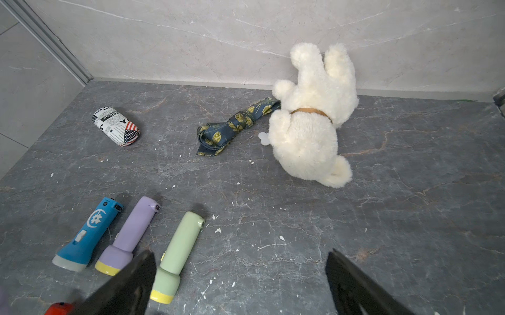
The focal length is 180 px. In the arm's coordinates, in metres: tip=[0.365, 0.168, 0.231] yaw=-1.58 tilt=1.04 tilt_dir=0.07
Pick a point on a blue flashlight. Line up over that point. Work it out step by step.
Blue flashlight: pixel (72, 258)
Where the gripper would land: (261, 273)
Offset right in the image ~ -0.304 m
Offset up in the image ~ 0.016 m
Image right, in the arm's axes = (cos(yaw), sin(yaw)) = (cos(-1.58), sin(-1.58)) = (-0.009, -1.000)
Image up, in the arm's axes = (-sin(yaw), cos(yaw)) = (1.000, -0.009)
Move = offset right * image right + offset up * image up = -0.304 * (-0.009, -1.000) + 0.016 * (1.000, -0.009) = (0.019, 0.304) m
Goal = tip + move = (0.365, 0.168) + (0.019, 0.304) = (0.384, 0.472) m
Distance to move = sqrt(0.019**2 + 0.304**2) = 0.305 m
Lined up before the move (within 0.02 m)? 0.305 >= 0.02, so no
